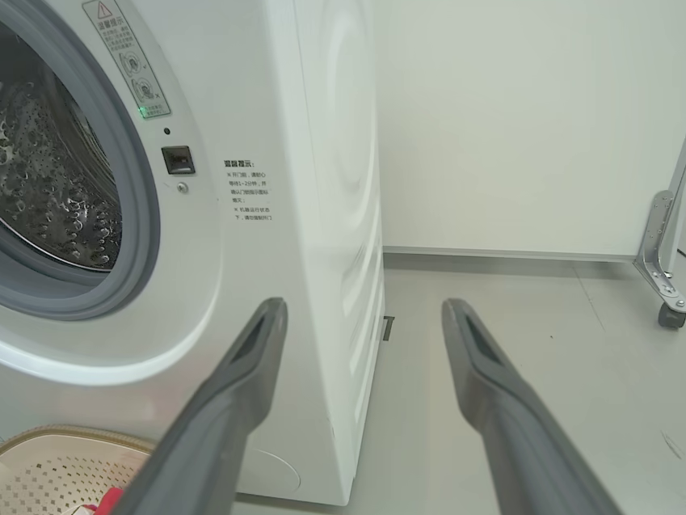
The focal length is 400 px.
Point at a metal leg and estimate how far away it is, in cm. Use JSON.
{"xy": [649, 259], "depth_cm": 83.6}
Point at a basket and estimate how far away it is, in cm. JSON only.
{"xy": [56, 466], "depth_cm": 49.0}
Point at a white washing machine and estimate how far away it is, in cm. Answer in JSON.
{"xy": [107, 143], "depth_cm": 28.8}
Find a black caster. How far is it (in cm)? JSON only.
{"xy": [670, 319], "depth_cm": 75.0}
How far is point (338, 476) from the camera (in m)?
0.46
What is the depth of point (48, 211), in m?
0.58
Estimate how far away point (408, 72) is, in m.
0.73
